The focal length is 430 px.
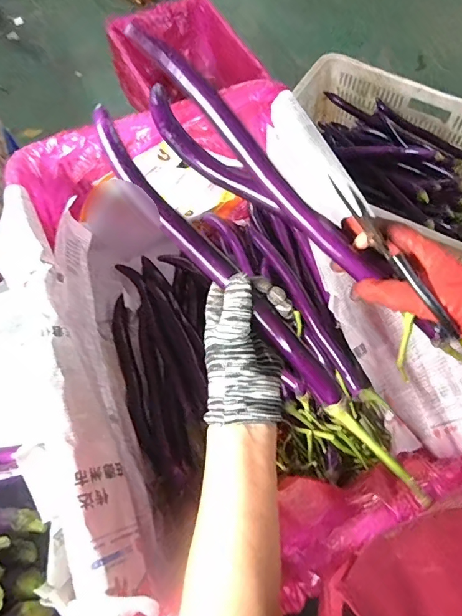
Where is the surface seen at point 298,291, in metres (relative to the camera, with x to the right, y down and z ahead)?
(0.117, -0.031, 0.723)

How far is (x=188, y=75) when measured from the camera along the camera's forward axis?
0.35 m

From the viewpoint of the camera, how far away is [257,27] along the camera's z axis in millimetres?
1932

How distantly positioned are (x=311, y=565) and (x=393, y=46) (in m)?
2.08

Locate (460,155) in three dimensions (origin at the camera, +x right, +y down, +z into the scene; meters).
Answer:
(0.580, -0.386, 1.014)

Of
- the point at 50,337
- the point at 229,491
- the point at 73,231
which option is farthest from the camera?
the point at 73,231

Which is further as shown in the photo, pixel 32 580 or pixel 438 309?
pixel 32 580

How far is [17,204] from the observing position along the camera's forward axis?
22.75 inches

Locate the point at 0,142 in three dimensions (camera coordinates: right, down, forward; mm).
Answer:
(-703, -520, 1377)

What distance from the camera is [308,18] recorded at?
195.5 centimetres

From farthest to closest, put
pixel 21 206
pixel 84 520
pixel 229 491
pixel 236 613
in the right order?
pixel 21 206 → pixel 84 520 → pixel 229 491 → pixel 236 613

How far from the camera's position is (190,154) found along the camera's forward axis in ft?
1.38

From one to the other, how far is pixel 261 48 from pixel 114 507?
2.04 meters

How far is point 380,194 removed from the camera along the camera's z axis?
0.94m

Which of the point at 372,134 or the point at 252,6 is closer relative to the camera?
the point at 372,134

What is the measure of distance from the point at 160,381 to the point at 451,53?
2.24m

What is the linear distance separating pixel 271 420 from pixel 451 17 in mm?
2350

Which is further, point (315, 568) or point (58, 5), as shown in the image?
point (58, 5)

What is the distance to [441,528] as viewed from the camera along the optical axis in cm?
26.8

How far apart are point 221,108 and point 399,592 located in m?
0.35

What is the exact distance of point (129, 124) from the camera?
619 millimetres

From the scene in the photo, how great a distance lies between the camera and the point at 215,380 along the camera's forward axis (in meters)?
0.39

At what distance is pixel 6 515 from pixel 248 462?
256mm
